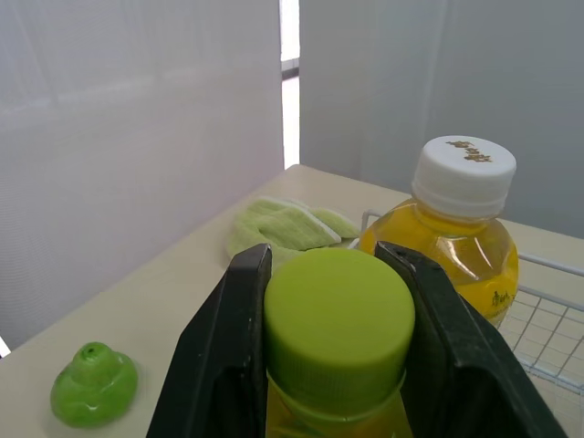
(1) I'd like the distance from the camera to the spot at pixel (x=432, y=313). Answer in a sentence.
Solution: From where the picture was taken, the spot at pixel (x=432, y=313) is about 6.5 centimeters away.
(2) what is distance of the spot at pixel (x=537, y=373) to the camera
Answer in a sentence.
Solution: Measured from the camera, the spot at pixel (x=537, y=373) is 36.7 centimeters away.
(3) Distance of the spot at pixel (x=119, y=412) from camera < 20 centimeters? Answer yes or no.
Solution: No.
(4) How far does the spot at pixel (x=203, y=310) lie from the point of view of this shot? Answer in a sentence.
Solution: The spot at pixel (x=203, y=310) lies at roughly 6.8 centimeters from the camera.
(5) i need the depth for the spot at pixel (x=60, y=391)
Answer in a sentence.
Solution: In camera coordinates, the spot at pixel (x=60, y=391) has a depth of 33.3 centimeters.
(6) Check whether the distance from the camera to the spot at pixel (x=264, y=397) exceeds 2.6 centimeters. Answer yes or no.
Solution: Yes.
